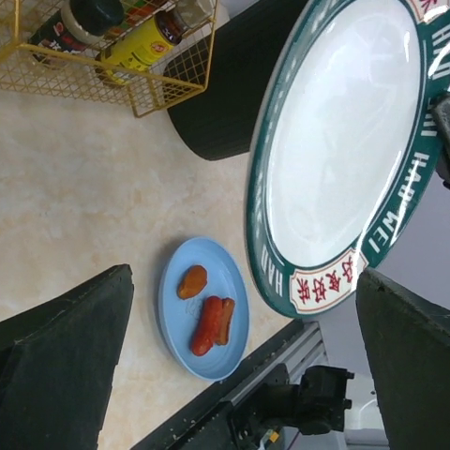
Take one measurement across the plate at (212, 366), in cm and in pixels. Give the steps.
Real size ≈ 19.6 cm
Opposite edges: (203, 237), (203, 378)
Size in pixels = 378 - 237 = 141 px
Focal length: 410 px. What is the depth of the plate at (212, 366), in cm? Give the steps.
Depth = focal length * real size / size in pixels = 410 * 19.6 / 141 = 57.0 cm
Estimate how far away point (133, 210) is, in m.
0.519
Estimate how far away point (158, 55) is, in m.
0.441
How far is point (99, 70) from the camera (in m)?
0.463
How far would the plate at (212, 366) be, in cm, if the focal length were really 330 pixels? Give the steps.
Depth = focal length * real size / size in pixels = 330 * 19.6 / 141 = 45.9 cm
